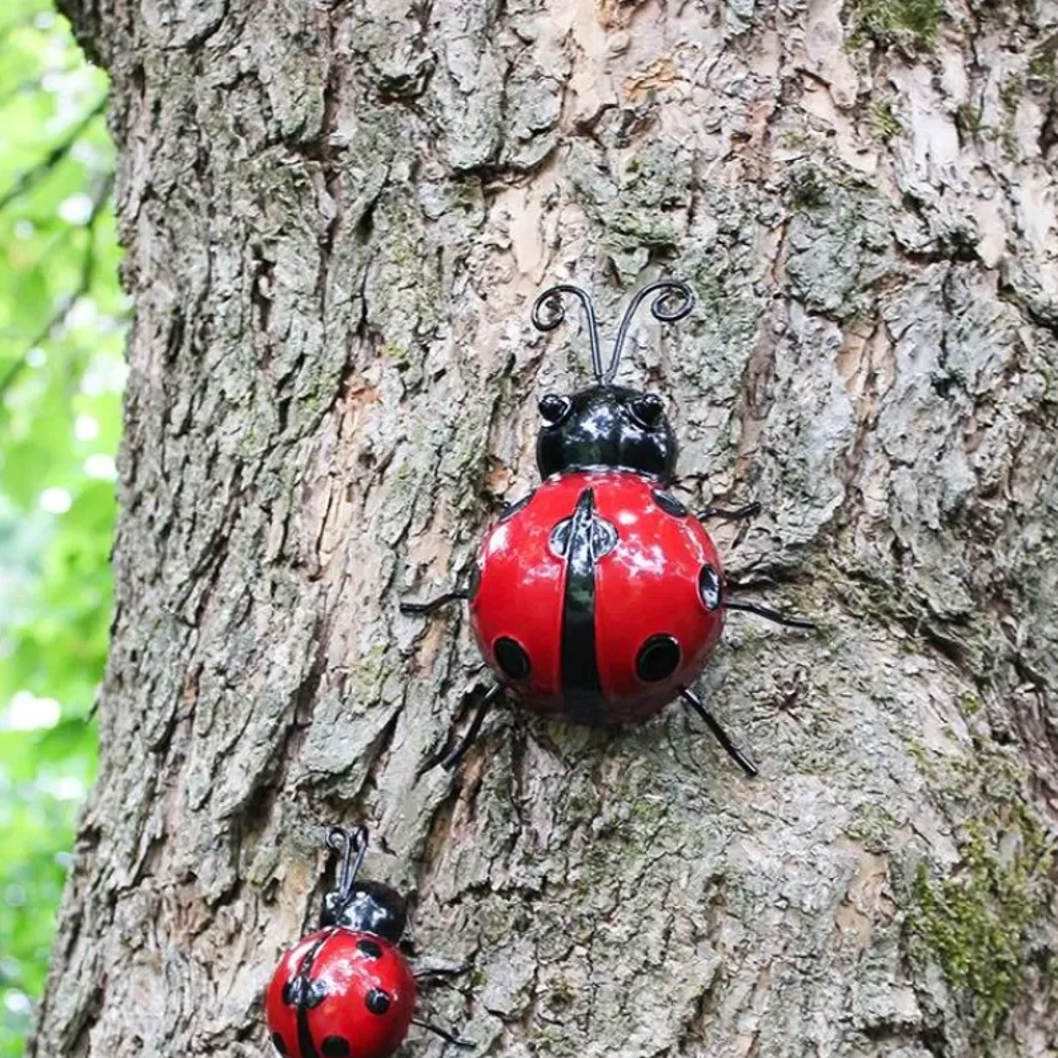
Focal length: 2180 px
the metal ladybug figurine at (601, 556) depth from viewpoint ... 97.0 cm
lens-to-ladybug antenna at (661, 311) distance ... 102.2 cm
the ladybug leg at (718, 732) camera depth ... 97.9 cm
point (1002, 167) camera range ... 108.0 cm
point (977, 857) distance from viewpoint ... 100.0 cm
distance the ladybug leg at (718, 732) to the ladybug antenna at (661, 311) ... 20.2 cm
